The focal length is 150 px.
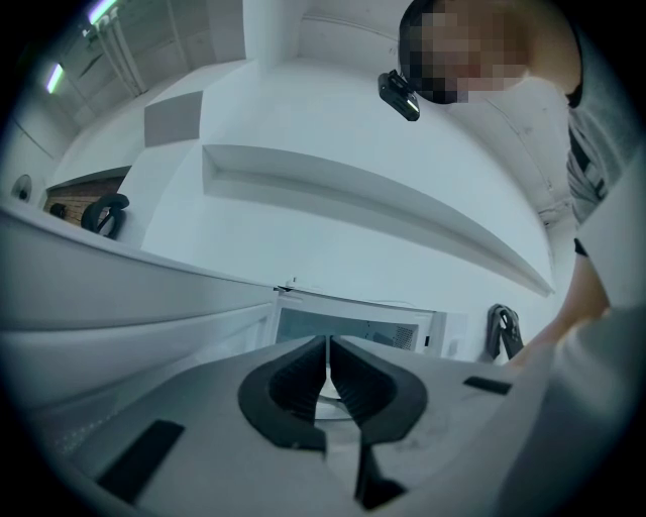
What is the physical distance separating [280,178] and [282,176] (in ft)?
0.054

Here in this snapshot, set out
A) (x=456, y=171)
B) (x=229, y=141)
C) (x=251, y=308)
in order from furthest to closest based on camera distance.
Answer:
(x=456, y=171) → (x=229, y=141) → (x=251, y=308)

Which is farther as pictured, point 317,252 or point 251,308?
point 317,252

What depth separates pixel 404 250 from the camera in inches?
25.61

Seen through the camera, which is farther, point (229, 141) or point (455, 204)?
point (455, 204)

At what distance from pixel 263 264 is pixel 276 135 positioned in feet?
1.653

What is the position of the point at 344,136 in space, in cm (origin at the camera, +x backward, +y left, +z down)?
(-53.6, -8.3, -51.2)

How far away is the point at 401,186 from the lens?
541 millimetres

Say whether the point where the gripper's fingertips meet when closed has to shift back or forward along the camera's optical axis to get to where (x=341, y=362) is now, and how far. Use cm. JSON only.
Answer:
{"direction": "back", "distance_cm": 2.3}

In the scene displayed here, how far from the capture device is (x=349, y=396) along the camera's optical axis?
7.6cm

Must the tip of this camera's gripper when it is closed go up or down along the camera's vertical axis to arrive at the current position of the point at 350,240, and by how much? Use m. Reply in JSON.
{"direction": "up", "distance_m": 0.126}

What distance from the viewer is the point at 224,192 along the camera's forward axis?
570 millimetres

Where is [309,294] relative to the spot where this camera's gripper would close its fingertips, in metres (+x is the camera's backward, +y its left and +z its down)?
(-0.133, 0.033, 0.005)

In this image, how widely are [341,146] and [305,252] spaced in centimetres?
44.4

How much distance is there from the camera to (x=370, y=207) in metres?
0.666

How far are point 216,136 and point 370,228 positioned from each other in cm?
77.3

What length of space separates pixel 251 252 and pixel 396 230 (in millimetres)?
629

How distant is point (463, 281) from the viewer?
689 millimetres

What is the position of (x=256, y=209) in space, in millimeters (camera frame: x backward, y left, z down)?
(-578, 280, -202)

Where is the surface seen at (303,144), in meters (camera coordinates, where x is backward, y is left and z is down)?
(-0.489, 0.081, -0.427)

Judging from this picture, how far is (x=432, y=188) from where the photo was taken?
0.559 meters

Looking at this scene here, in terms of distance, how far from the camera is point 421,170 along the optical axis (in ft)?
1.886

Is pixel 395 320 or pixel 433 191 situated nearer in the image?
pixel 395 320

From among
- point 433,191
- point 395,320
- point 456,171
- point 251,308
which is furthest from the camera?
point 456,171

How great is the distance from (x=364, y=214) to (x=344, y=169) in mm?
218

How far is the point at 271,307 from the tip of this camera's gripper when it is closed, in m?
0.117

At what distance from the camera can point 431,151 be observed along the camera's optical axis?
25.30 inches
